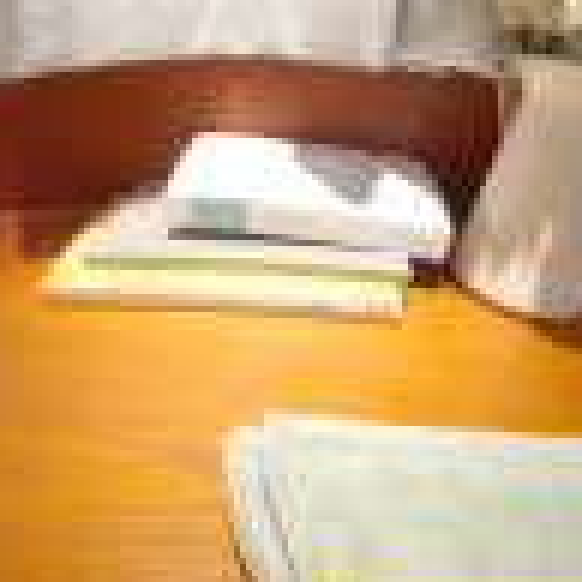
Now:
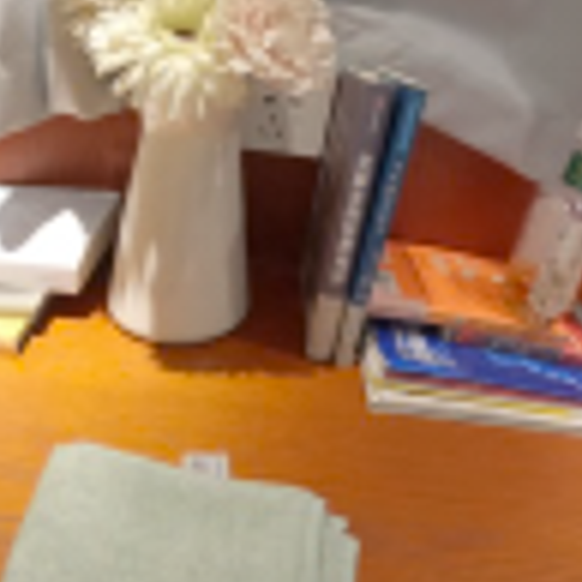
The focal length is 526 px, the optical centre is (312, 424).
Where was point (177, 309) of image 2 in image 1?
[560, 286]
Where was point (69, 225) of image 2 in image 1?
[403, 187]
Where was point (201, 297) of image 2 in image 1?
[575, 275]
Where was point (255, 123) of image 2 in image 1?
hidden
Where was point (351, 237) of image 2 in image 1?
out of view
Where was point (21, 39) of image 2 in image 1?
out of view
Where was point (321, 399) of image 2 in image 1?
out of view
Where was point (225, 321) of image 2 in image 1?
out of view
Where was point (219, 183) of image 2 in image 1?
out of view
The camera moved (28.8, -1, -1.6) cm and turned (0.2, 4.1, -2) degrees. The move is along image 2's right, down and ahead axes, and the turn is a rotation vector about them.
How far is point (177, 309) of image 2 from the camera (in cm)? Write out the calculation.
Same point in image 1: (560, 286)
Lens distortion: too large to triangulate
Estimated depth ≈ 41.6 cm
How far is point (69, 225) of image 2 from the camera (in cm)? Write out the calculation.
Same point in image 1: (403, 187)
Lens distortion: too large to triangulate
Estimated depth ≈ 43.6 cm
